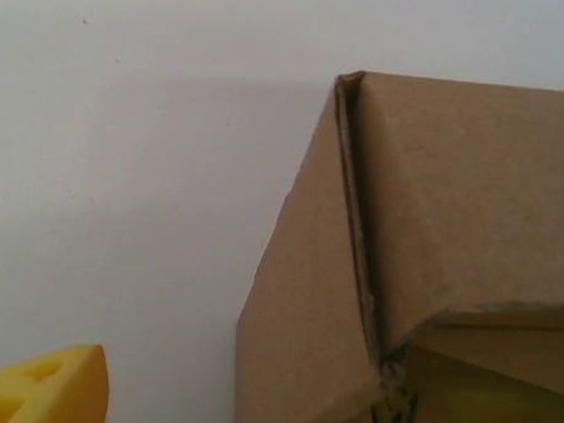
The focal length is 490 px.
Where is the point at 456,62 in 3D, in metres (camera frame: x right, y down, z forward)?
(0.075, -0.065, 0.217)

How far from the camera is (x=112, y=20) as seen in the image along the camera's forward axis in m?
0.19

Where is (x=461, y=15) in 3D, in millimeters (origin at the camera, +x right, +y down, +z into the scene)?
(83, -91, 232)

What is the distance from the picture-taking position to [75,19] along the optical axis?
187 millimetres

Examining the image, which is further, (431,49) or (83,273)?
(431,49)

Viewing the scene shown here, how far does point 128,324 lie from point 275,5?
0.482ft

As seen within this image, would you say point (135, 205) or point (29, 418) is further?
point (135, 205)

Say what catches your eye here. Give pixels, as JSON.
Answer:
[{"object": "box", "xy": [462, 198]}]

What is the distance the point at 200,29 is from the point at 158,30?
1.7cm

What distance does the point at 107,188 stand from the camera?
15.9 cm

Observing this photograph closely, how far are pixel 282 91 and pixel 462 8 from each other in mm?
106

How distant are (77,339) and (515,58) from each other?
0.696ft

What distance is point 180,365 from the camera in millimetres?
142

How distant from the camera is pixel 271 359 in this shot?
0.10 m

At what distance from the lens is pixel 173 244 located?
157 millimetres

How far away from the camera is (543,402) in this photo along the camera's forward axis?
0.07 meters

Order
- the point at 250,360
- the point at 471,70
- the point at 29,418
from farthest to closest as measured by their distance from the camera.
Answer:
the point at 471,70 → the point at 250,360 → the point at 29,418

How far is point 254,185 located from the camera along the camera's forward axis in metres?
0.17
